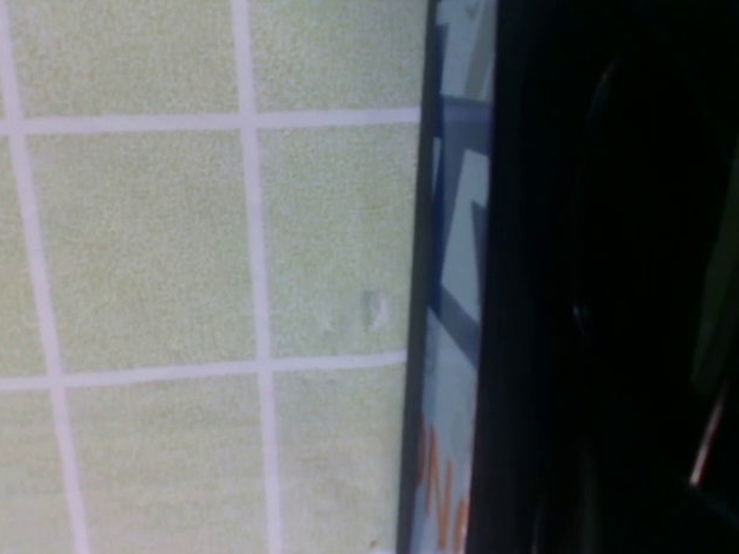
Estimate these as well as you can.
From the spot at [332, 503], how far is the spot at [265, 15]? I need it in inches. 4.3
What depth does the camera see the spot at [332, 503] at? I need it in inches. 6.6
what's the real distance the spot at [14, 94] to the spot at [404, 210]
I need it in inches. 3.2
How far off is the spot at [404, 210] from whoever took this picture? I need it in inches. 6.1
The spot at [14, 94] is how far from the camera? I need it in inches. 5.5
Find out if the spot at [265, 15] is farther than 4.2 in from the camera yes
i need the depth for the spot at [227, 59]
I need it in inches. 5.7
